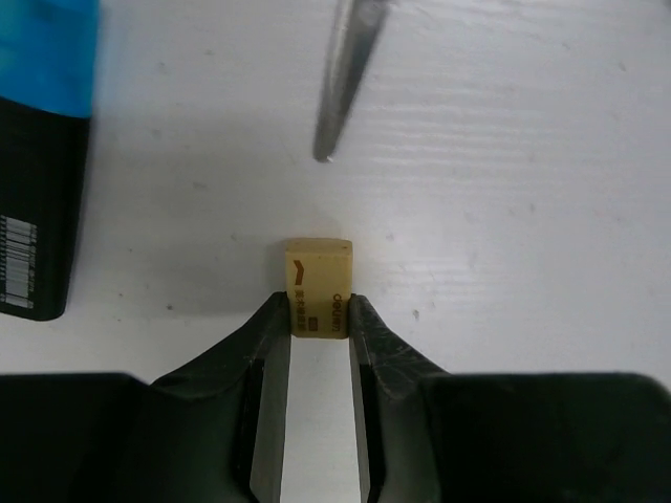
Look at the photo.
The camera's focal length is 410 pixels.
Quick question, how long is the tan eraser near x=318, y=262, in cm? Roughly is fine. 3 cm
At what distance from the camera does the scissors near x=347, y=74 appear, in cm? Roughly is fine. 12 cm
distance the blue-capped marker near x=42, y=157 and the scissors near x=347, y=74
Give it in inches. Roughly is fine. 4 in
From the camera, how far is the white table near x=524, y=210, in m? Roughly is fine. 0.15 m
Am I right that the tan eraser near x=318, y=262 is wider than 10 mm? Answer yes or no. yes
